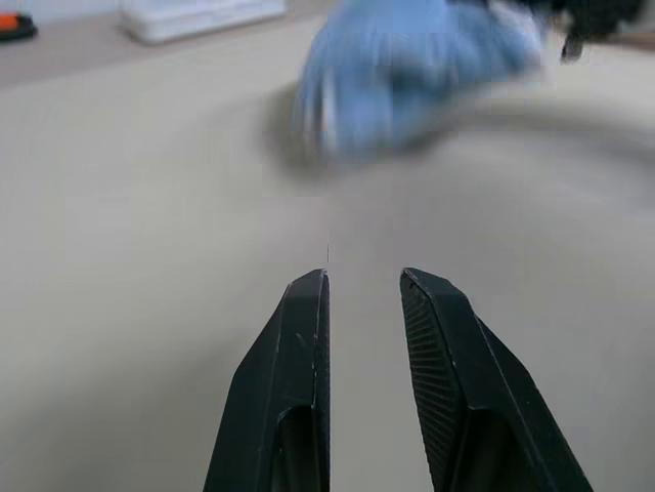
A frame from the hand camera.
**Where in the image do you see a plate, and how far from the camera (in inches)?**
plate not visible

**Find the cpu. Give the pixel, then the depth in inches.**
can't see any cpu

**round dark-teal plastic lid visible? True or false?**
false

